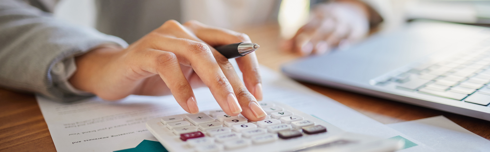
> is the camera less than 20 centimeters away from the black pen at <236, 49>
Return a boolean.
False
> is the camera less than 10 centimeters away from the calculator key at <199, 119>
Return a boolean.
False
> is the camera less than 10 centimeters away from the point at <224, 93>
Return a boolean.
False
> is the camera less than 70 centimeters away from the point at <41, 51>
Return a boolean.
True
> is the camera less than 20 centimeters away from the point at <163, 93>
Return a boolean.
False
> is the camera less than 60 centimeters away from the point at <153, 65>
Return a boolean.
True
